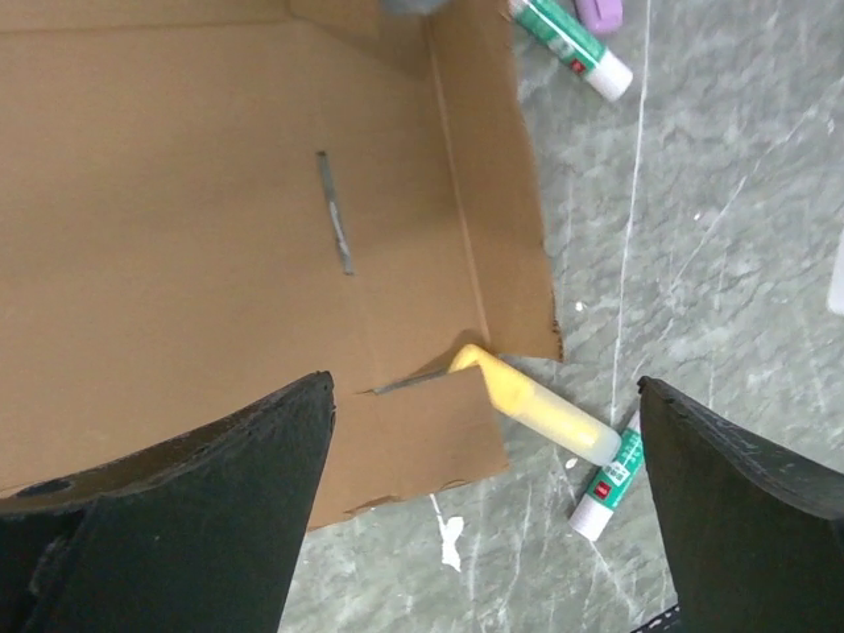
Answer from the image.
Input: In the image, going from the paper box seen at (149, 280) to the green glue stick seen at (576, 42), is the direction up or down?
a) up
b) down
Output: a
Input: So, are my fingers currently left of the paper box seen at (149, 280)?
a) Yes
b) No
Output: b
Input: On the image's horizontal axis, does the paper box seen at (149, 280) fall left or right of the green glue stick seen at (576, 42)?
a) right
b) left
Output: b
